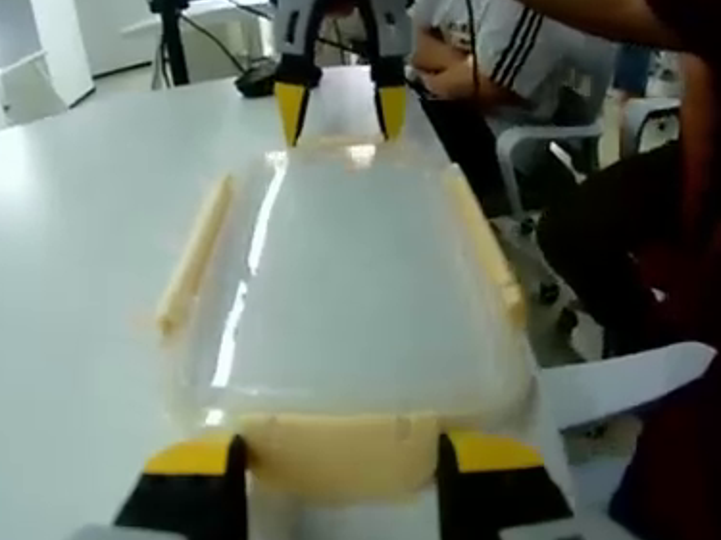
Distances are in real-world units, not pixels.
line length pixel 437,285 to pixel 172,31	73 centimetres
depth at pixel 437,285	18 centimetres
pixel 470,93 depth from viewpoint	77 centimetres
